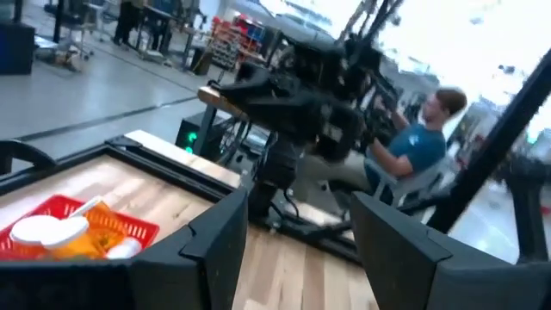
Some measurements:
gripper line-up move for the basket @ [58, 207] ... 319 millimeters left; 143 millimeters down
fingertips → the pill bottle @ [67, 242] ... 310 millimeters
the basket distance from viewpoint ... 388 millimeters
